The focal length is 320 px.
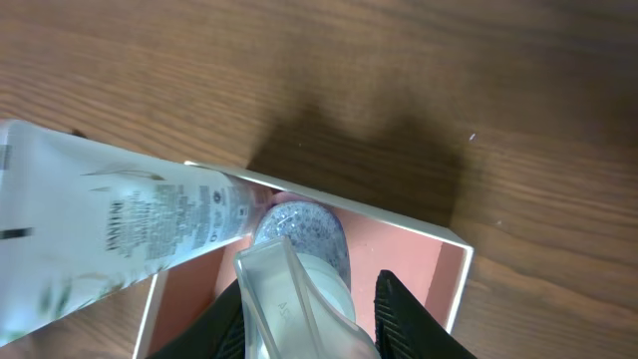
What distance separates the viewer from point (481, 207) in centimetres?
26.0

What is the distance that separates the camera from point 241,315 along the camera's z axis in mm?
75

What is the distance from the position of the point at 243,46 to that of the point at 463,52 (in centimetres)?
20.1

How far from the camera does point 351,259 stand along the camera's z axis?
0.282 m

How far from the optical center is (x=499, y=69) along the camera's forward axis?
0.261 metres

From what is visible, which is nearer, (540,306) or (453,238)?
(453,238)

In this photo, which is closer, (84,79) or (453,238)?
(453,238)

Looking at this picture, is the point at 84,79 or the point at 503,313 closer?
the point at 503,313

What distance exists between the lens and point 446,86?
10.65 inches

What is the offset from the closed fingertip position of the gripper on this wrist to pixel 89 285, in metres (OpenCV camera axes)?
(-0.094, 0.010, 0.038)

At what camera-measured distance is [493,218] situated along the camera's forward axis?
25.8 cm

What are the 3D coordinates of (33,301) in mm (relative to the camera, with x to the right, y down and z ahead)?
(-102, 44, 115)

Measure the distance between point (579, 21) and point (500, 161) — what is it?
0.400 ft

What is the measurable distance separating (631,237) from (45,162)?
0.352 m

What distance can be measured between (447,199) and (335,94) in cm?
13.3

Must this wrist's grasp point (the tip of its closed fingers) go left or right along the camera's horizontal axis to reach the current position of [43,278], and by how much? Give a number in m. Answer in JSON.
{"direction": "left", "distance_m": 0.099}

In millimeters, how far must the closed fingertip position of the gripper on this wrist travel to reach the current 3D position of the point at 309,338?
19

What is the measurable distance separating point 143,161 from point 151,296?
0.116 m

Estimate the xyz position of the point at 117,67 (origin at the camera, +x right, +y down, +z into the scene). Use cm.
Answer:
(-21.9, -12.2, 35.3)

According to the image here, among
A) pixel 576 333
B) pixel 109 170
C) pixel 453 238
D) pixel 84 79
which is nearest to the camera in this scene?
pixel 109 170

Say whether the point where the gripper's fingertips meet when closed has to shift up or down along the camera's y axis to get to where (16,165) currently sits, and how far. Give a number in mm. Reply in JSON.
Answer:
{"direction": "up", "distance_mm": 39}

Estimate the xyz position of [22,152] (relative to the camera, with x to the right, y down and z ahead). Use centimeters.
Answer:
(-9.6, -0.9, 10.5)

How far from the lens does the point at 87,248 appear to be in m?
0.129

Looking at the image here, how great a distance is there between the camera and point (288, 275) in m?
0.085

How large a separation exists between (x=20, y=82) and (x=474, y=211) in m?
0.520

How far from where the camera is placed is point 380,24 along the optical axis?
286 mm

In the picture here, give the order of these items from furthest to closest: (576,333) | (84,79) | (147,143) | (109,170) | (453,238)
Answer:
1. (84,79)
2. (147,143)
3. (576,333)
4. (453,238)
5. (109,170)
